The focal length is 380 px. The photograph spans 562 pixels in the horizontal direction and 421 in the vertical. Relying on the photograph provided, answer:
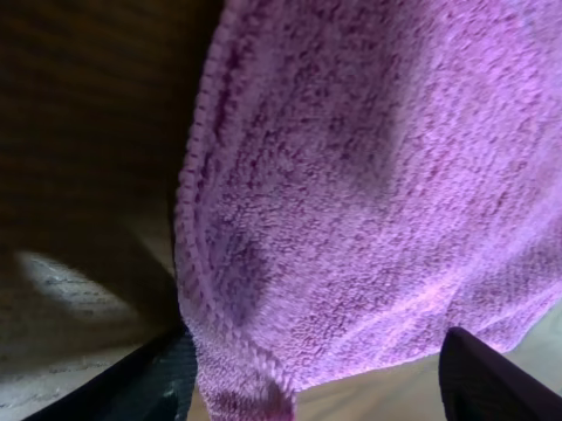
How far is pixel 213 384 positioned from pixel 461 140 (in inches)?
4.54

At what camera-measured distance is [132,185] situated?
80mm

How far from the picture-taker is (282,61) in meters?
0.083

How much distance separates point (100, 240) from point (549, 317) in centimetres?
44.3

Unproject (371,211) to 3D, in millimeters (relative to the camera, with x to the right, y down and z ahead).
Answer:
(30, 0, 121)

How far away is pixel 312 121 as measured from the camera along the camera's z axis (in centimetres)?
9.4

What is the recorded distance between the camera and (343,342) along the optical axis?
0.144m

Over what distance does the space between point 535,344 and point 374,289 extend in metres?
0.364

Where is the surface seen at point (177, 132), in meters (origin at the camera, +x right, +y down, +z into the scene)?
(-0.021, -0.016, 0.080)

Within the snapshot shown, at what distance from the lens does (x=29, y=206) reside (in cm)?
7.2

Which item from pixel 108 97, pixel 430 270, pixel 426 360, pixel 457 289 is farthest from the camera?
pixel 426 360

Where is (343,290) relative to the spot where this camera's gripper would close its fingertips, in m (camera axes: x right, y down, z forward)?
(0.014, -0.006, 0.035)

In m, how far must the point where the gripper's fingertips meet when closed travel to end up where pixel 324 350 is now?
0.050

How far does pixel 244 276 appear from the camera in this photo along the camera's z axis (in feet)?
0.339

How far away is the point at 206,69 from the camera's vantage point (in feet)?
0.246

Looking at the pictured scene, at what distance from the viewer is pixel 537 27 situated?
131 millimetres

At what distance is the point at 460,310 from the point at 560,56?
0.421 ft

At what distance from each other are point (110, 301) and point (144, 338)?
1.6cm

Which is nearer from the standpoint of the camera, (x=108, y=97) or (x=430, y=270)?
(x=108, y=97)

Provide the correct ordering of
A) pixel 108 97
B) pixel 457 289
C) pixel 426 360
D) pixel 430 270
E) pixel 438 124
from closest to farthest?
1. pixel 108 97
2. pixel 438 124
3. pixel 430 270
4. pixel 457 289
5. pixel 426 360

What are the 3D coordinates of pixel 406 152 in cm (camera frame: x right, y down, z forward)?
(4.0, -1.9, 11.9)

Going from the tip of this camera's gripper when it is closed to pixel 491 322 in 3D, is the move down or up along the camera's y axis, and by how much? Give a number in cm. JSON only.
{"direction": "down", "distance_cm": 3.2}

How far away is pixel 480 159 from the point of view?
0.484ft

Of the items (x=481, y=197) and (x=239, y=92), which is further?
(x=481, y=197)

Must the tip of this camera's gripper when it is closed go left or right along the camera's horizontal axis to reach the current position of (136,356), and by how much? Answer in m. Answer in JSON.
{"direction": "left", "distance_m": 0.036}
